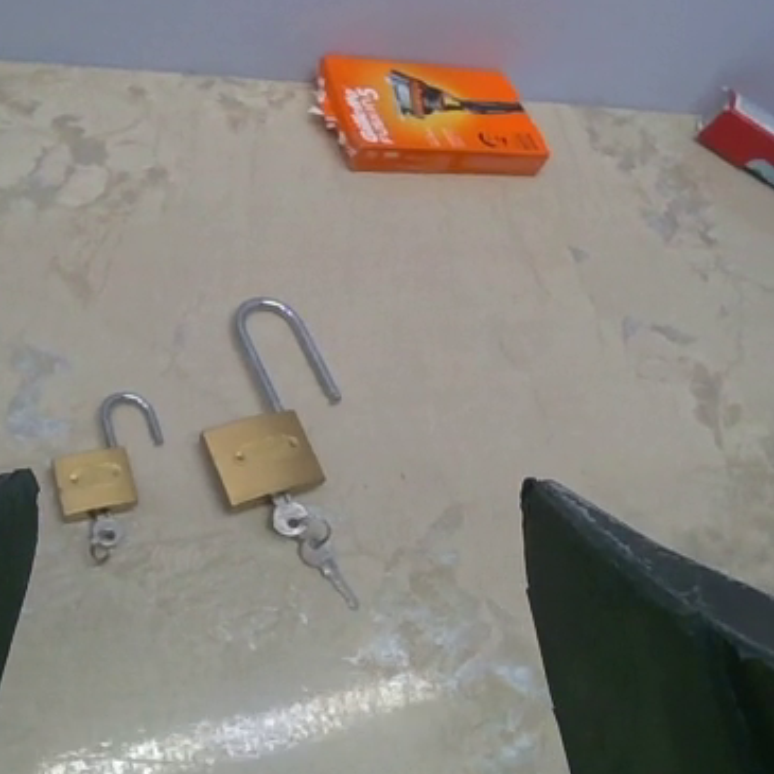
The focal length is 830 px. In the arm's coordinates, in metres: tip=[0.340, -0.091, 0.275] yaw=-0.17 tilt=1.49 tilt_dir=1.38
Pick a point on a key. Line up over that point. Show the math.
Key: at (314, 548)
Where the gripper would land: (114, 769)
Offset right in the picture ≈ 0.088 m
Offset up in the picture ≈ 0.112 m
Picture right, in the arm's axes = (cos(yaw), sin(yaw)) = (cos(-0.17), sin(-0.17)) = (0.986, -0.169)
Picture up, in the arm's axes = (-sin(yaw), cos(yaw)) = (0.169, 0.986)
Move = offset right × picture right + offset up × picture up = 0.088 × (0.986, -0.169) + 0.112 × (0.169, 0.986) = (0.106, 0.096) m
Target = tip + move = (0.340, -0.091) + (0.106, 0.096) = (0.446, 0.005) m
Length of the move = √(0.106² + 0.096²) = 0.143 m
Lined up to begin with (within 0.02 m)? 0.143 ≥ 0.02, so no
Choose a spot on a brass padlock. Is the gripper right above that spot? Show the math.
Brass padlock: at (98, 484)
Where the gripper would land: (114, 769)
Offset right in the picture ≈ -0.027 m
Offset up in the picture ≈ 0.125 m
Picture right, in the arm's axes = (cos(yaw), sin(yaw)) = (cos(-0.17), sin(-0.17)) = (0.986, -0.169)
Picture up, in the arm's axes = (-sin(yaw), cos(yaw)) = (0.169, 0.986)
Move = offset right × picture right + offset up × picture up = -0.027 × (0.986, -0.169) + 0.125 × (0.169, 0.986) = (-0.005, 0.128) m
Target = tip + move = (0.340, -0.091) + (-0.005, 0.128) = (0.335, 0.037) m
Length of the move = √((-0.005)² + 0.128²) = 0.128 m
Lined up (within 0.02 m)? 0.128 ≥ 0.02, so no
